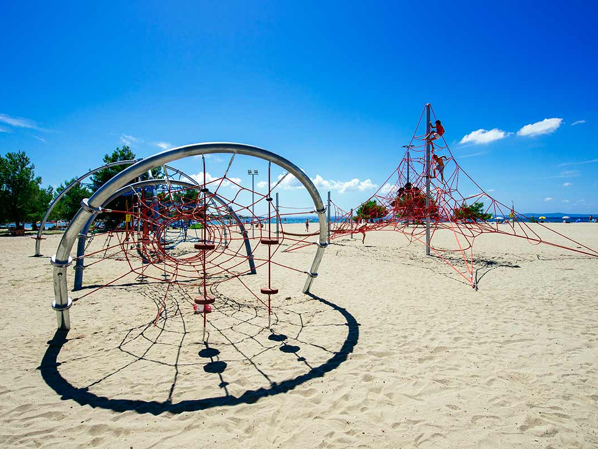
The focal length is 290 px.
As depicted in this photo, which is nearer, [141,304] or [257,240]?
[141,304]

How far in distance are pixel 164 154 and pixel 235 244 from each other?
14.8m

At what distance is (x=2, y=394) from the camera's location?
3.24 m

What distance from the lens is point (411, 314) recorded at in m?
5.82

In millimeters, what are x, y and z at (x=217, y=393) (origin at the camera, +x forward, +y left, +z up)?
(3320, 926, -1902)

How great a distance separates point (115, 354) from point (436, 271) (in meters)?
9.17

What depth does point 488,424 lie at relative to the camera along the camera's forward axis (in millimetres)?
2792

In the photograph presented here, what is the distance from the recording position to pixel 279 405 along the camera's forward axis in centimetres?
310

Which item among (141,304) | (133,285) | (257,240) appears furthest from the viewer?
(257,240)

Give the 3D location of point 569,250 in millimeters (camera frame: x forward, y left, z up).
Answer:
(13805, -12635, -1217)

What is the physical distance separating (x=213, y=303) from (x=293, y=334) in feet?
8.07

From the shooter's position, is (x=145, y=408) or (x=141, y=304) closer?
(x=145, y=408)

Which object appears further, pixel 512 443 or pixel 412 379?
pixel 412 379

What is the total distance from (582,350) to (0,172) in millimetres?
37860

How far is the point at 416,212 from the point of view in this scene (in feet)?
38.6

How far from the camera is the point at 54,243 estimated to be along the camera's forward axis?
19.9 metres

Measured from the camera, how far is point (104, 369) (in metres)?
3.81

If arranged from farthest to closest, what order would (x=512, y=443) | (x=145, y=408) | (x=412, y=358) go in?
(x=412, y=358)
(x=145, y=408)
(x=512, y=443)

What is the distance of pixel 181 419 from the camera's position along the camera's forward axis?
2.87 meters

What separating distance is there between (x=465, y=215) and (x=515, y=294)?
363cm

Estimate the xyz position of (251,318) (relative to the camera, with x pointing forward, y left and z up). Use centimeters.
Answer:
(571, 92, -183)

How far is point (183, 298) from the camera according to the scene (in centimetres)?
699

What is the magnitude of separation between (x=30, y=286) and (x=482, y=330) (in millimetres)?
10686
